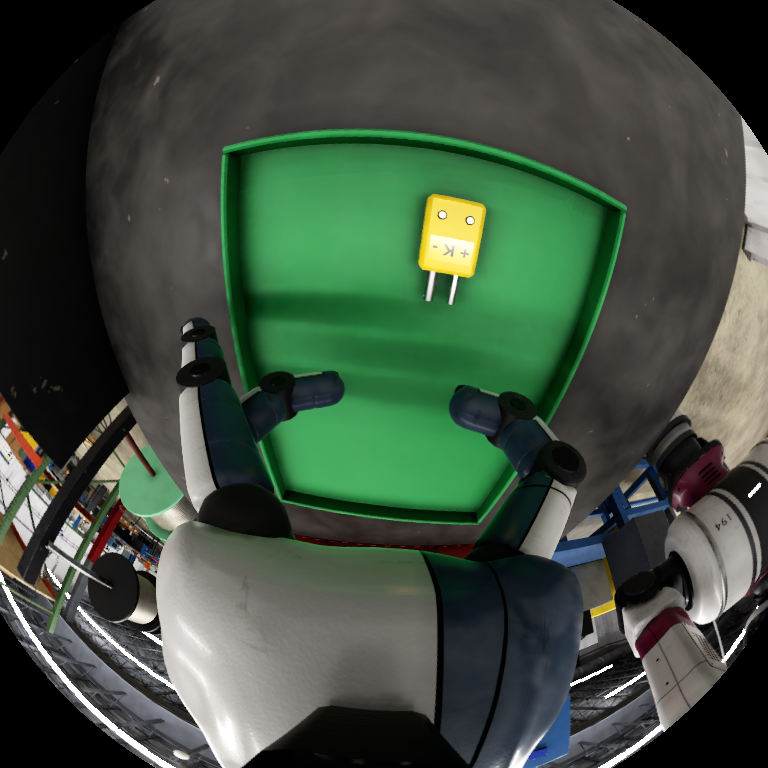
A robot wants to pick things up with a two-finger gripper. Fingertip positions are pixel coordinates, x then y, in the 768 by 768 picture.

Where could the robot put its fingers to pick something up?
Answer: [[395, 242], [493, 259]]

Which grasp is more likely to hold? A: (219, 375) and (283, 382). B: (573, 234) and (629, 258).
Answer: B

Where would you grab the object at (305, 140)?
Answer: [[431, 171], [437, 120]]

